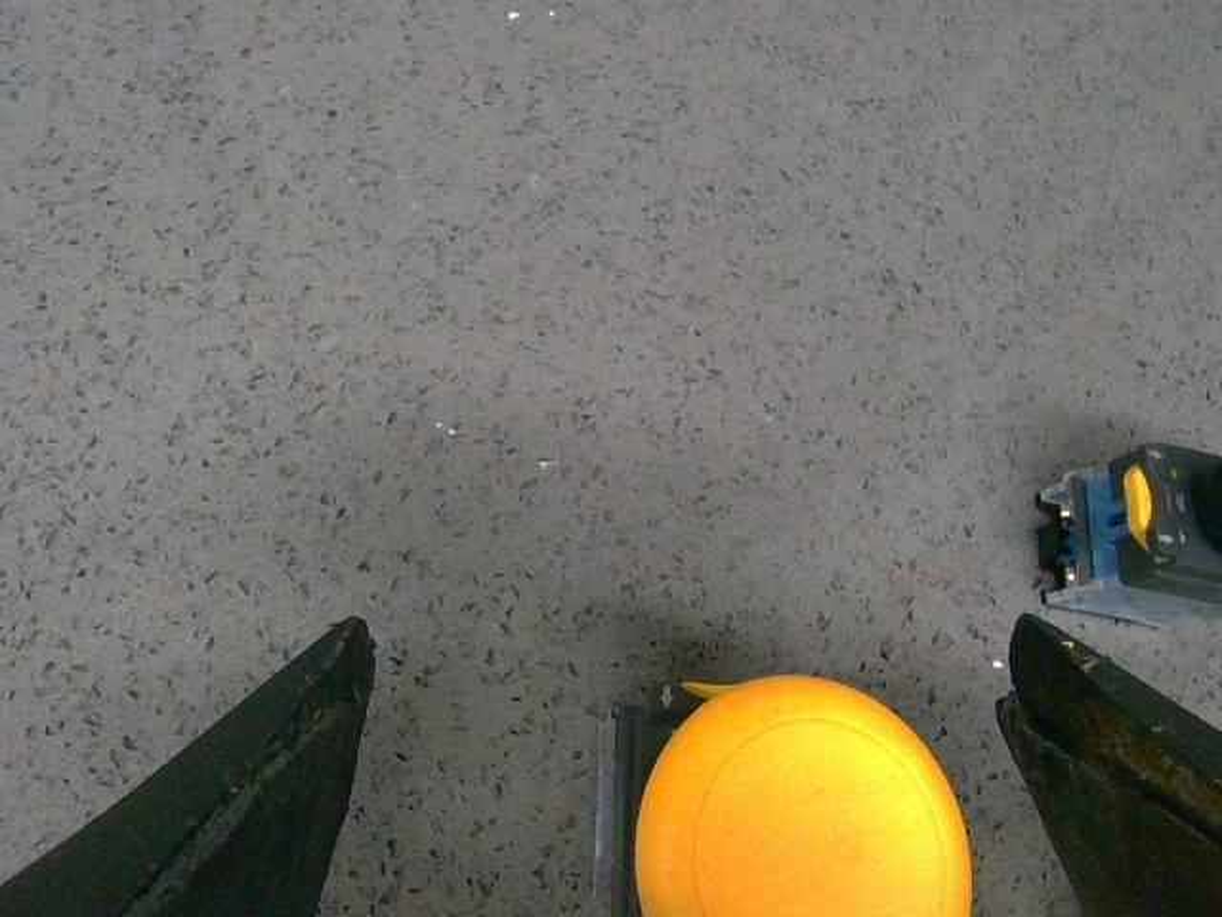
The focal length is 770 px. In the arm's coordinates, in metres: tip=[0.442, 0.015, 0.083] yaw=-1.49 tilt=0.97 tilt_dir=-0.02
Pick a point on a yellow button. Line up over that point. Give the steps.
Yellow button: pixel (795, 801)
Where the gripper would land: (604, 696)
Error right in the picture ≈ 0.009 m
Error up in the picture ≈ -0.022 m
Picture right, in the arm's axes = (cos(yaw), sin(yaw)) = (cos(-1.49), sin(-1.49)) = (0.081, -0.997)
Picture up, in the arm's axes = (-sin(yaw), cos(yaw)) = (0.997, 0.081)
Move = error right * picture right + error up * picture up = 0.009 * (0.081, -0.997) + (-0.022) * (0.997, 0.081) = (-0.021, -0.011) m
Goal = tip + move = (0.442, 0.015) + (-0.021, -0.011) = (0.421, 0.004) m
Length of the move = sqrt((-0.021)^2 + (-0.011)^2) = 0.024 m
Lined up before moving (within 0.02 m)? 0.024 >= 0.02, so no
